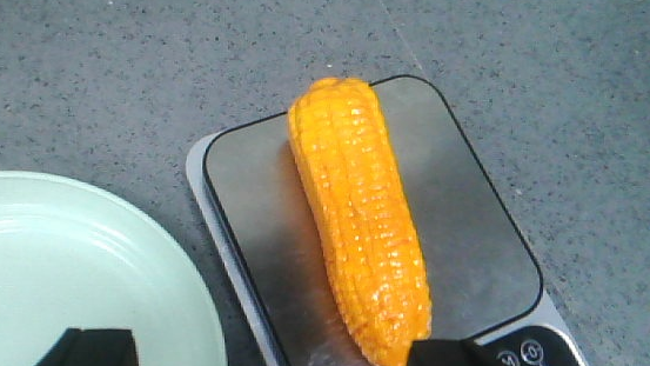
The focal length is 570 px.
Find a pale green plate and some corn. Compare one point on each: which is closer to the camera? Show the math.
Pale green plate: at (15, 255), depth ≈ 28.2 cm
Corn: at (340, 142), depth ≈ 24.7 cm
Comparison: 24.7 < 28.2
Closer to the camera: corn
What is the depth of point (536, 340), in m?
0.29
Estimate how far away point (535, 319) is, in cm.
29.0
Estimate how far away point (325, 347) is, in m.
0.26
